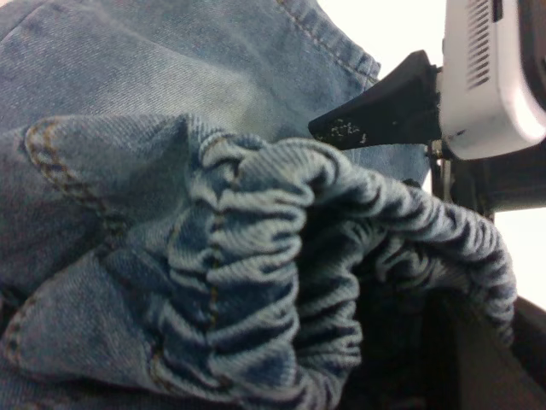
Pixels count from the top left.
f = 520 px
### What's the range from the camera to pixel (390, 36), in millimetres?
402

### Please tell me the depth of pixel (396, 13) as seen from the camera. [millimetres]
410

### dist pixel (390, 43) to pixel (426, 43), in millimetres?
39

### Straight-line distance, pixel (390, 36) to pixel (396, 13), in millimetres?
23

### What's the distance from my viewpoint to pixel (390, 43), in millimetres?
401

